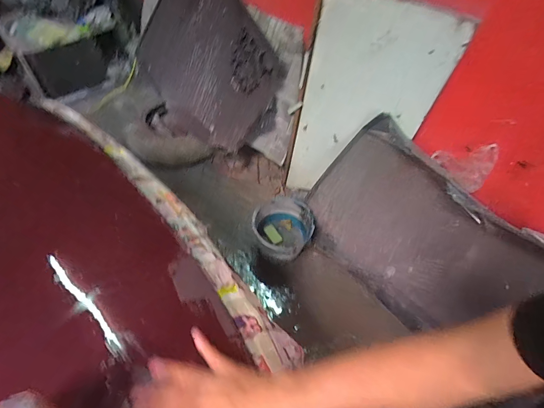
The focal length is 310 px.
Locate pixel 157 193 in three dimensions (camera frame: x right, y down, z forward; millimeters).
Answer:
(-275, -26, 748)

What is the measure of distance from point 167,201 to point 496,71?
33.81 inches

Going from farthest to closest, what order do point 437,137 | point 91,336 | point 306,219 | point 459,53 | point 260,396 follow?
point 306,219
point 437,137
point 459,53
point 91,336
point 260,396

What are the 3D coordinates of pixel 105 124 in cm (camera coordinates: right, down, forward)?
(-95.5, -45.6, 179.7)

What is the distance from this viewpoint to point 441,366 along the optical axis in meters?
0.339

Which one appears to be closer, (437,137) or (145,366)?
(145,366)

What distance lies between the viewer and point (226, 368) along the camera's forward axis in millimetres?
460

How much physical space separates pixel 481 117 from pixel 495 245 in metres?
0.492

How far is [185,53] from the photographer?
145.8 centimetres

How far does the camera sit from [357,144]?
44.91 inches

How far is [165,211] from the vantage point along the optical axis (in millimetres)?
721

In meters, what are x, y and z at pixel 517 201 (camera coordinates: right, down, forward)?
(0.719, -0.007, 0.913)

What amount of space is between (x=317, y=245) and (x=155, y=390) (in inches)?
42.84

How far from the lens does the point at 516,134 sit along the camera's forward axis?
32.54 inches

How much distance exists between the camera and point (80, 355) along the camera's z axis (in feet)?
2.038

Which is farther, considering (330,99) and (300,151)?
(300,151)

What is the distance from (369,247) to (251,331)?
34.07 inches

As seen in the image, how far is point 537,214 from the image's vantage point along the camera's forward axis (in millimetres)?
894

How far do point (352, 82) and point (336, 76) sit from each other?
6.0 cm

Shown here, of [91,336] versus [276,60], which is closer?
[91,336]

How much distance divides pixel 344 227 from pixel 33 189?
1081 mm

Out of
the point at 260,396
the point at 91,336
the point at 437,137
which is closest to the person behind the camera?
the point at 260,396

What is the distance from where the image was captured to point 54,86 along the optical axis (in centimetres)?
171.4
